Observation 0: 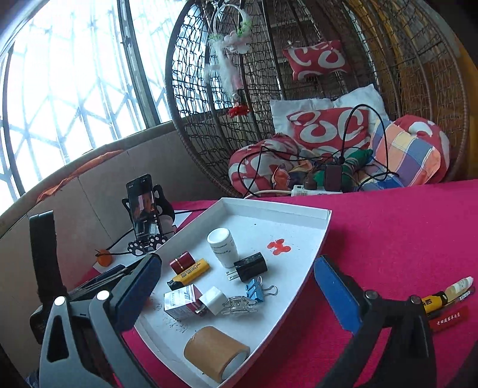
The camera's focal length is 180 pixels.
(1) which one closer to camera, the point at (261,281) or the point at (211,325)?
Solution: point at (211,325)
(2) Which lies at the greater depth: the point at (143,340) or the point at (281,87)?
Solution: point at (281,87)
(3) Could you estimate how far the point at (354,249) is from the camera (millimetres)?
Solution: 228
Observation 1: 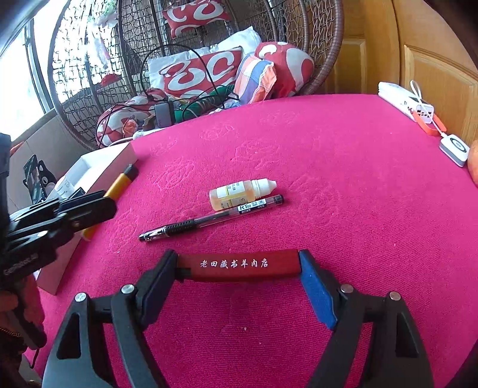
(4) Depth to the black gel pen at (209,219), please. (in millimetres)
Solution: 162
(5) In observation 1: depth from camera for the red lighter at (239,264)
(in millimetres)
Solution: 106
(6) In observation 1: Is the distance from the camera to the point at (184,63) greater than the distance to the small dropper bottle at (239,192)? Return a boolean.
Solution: true
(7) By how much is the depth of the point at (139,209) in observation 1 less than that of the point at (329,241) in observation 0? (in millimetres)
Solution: 53
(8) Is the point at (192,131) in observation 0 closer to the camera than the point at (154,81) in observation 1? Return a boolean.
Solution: true
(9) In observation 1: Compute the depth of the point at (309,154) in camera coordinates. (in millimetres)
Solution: 198
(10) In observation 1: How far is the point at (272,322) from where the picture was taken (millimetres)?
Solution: 99
